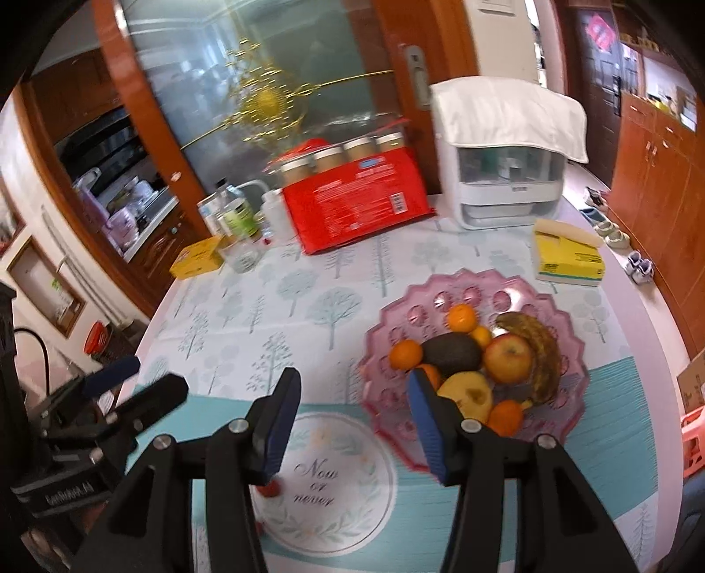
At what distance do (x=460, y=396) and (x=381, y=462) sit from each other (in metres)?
0.129

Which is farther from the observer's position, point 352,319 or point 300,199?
point 300,199

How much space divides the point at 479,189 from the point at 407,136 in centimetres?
19.8

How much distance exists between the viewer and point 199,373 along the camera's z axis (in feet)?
1.459

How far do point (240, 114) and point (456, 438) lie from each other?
0.749 metres

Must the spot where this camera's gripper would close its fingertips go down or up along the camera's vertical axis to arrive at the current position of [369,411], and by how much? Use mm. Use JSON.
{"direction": "down", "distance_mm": 78}

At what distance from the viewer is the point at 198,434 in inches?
14.27

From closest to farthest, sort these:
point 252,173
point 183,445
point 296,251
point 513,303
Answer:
1. point 183,445
2. point 513,303
3. point 296,251
4. point 252,173

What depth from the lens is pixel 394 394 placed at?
0.303 metres

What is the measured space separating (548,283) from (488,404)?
268 millimetres

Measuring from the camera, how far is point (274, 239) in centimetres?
67.1

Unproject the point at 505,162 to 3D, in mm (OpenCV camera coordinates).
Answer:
(271, -252, 376)

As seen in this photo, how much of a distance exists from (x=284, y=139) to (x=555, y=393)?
0.734 meters

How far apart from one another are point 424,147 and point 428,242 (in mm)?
245

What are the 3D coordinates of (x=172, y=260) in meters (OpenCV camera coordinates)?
(-1.148, -0.276, 1.414)

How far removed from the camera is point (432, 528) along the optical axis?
217 millimetres

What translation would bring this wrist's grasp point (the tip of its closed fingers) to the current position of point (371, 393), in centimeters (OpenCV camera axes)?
(1.9, 6.1, 15.4)

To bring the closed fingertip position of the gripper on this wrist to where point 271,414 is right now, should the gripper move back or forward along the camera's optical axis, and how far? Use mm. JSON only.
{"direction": "back", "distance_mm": 46}

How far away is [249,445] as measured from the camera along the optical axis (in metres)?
0.069

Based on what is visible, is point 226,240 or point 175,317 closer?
point 175,317

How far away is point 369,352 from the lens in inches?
12.40

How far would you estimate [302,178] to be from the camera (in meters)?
0.481

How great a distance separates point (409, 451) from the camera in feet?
0.758

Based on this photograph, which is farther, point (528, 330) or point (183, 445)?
point (528, 330)

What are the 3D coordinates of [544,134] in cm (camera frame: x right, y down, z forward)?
(31.5, -27.9, 29.3)

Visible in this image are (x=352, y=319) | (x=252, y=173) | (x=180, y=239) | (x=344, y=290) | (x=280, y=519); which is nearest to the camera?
(x=280, y=519)

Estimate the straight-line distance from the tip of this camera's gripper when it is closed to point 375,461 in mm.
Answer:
226
